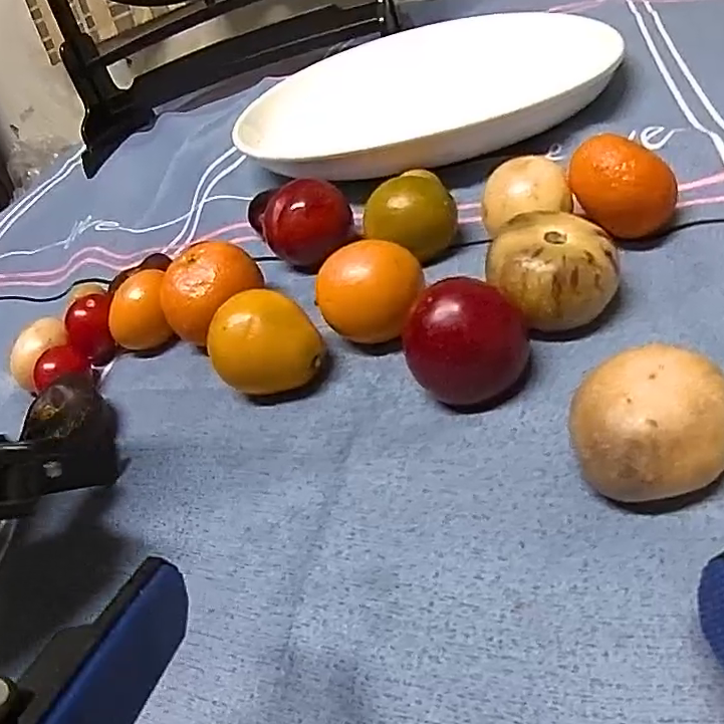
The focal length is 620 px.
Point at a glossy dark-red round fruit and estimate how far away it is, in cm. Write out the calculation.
Location: (466, 347)
Edges: (419, 298), (509, 387)
Apparent size = √((509 − 419)² + (387 − 298)²) = 127 px
Actual size ≈ 3.7 cm
Distance from the camera = focal length × actual size ÷ apparent size = 620 × 3.7 ÷ 127 = 18.1 cm
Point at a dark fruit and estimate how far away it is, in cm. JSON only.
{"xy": [87, 315], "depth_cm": 26.2}
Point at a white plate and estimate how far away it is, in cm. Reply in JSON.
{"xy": [461, 88], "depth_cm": 39.1}
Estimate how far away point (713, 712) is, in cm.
11.0
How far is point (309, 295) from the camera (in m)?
0.262
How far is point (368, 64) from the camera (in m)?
0.442
